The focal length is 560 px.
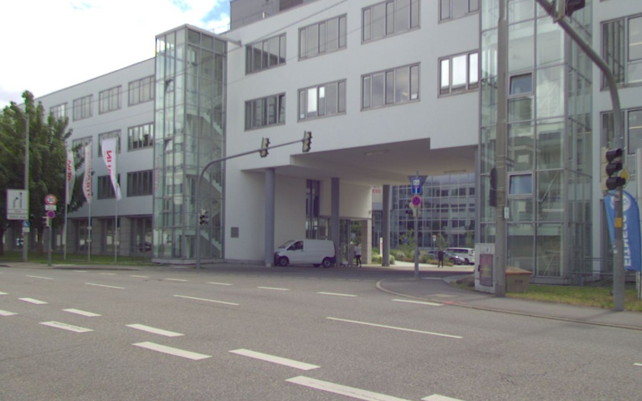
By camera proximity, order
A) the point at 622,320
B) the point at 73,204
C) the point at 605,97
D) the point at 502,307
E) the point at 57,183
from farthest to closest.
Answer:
the point at 73,204
the point at 57,183
the point at 605,97
the point at 502,307
the point at 622,320

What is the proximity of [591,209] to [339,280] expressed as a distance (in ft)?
35.4

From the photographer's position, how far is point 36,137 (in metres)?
40.9

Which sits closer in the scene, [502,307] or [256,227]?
[502,307]

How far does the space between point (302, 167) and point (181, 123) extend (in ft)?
34.8

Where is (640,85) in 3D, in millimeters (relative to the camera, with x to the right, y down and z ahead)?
(12638, -4409, 22219)

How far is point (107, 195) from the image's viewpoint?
4847cm

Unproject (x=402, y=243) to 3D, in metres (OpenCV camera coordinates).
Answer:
(9.21, 4.74, 63.47)

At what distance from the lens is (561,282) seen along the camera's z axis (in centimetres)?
1731

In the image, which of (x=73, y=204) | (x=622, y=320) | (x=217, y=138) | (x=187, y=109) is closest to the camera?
(x=622, y=320)

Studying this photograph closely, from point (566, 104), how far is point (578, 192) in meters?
4.42

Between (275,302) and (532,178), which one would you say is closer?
(275,302)

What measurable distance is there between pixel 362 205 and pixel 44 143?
81.0 ft

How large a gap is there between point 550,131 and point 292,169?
20.8m

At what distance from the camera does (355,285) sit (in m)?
16.3

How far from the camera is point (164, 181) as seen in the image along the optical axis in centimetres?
3560

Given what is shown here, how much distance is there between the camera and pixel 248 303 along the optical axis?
11.4m

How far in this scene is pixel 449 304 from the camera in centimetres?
1177

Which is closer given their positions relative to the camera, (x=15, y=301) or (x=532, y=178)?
(x=15, y=301)

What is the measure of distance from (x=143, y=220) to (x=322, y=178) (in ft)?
48.9

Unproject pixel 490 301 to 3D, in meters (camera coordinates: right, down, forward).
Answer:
(3.75, 2.16, 12.24)

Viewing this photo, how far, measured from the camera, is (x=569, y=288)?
602 inches

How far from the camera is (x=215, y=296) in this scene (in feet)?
42.8
